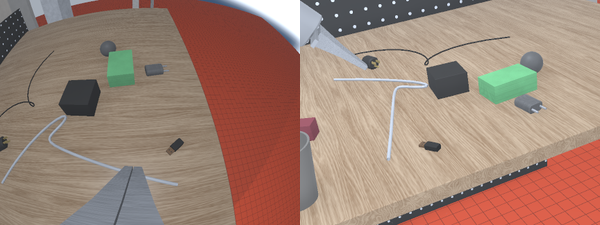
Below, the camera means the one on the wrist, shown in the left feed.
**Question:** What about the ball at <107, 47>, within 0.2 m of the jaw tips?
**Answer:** no

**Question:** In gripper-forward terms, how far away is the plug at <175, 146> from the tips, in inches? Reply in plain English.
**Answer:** The approach depth from the fingertips to the plug at <175, 146> is about 5.7 in.

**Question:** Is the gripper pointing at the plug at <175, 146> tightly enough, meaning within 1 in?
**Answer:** no

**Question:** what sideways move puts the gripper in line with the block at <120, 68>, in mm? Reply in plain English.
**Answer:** The lateral move that lines the hand up with the block at <120, 68> is 65 mm to the left.

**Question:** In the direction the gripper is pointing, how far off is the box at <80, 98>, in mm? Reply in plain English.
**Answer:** For the fingertips to be even with the box at <80, 98>, the arm must advance 166 mm.

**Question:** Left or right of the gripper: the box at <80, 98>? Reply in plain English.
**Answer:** To grasp the box at <80, 98>, the jaws have to slide left.

